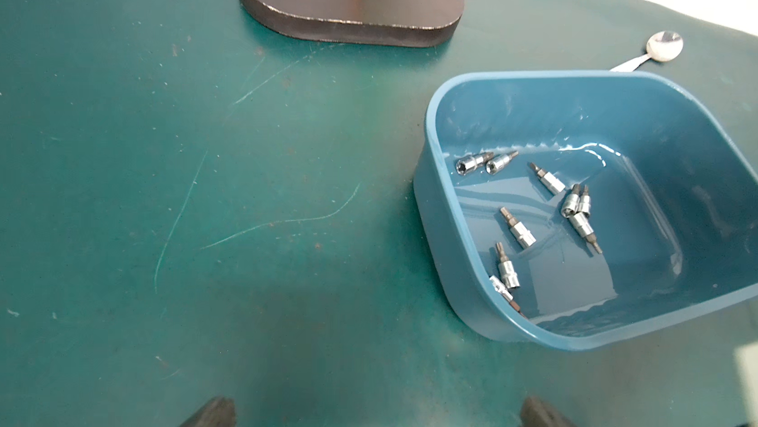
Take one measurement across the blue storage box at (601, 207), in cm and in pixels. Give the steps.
True size ~ 16.9 cm
Edges: (564, 71), (637, 335)
Size in the image = sqrt((637 - 564)**2 + (335 - 71)**2) = 274 px
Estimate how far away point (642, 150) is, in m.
0.265
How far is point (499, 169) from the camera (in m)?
0.246
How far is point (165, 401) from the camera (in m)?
0.154
